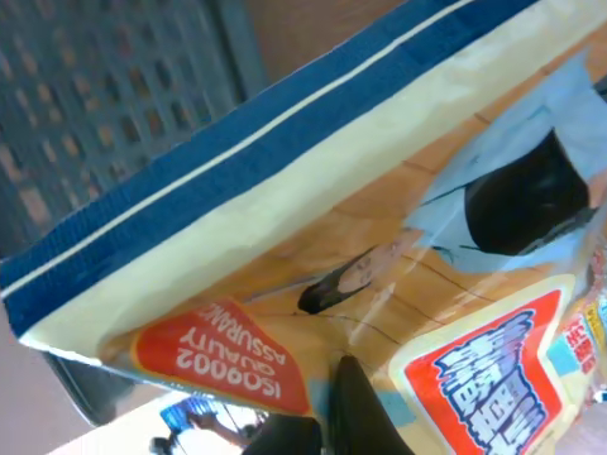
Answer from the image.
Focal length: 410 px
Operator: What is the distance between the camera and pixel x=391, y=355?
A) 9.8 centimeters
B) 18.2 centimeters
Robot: A
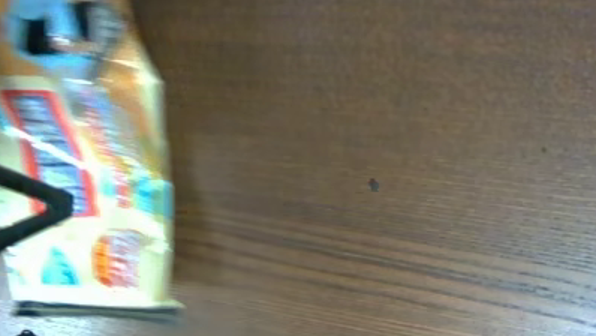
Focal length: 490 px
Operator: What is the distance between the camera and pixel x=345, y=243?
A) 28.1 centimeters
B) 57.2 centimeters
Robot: A
